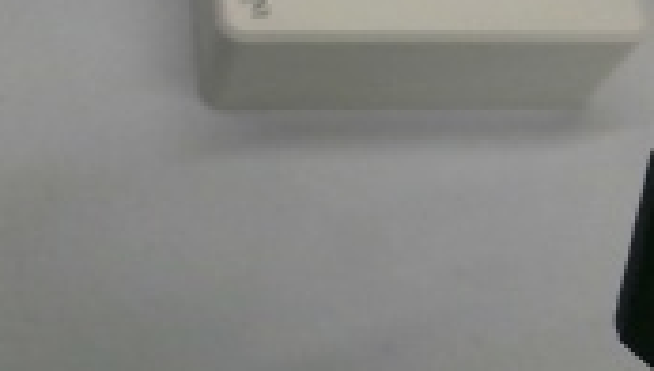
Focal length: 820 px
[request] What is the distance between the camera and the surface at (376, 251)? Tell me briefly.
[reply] The distance from the camera to the surface at (376, 251) is 16.4 centimeters.
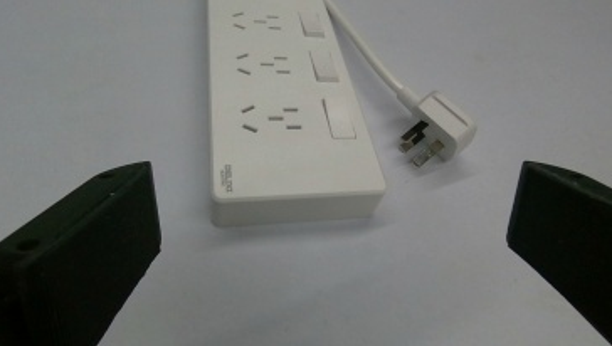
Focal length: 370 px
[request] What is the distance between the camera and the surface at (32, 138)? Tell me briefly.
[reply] The distance from the camera to the surface at (32, 138) is 19.0 centimeters.
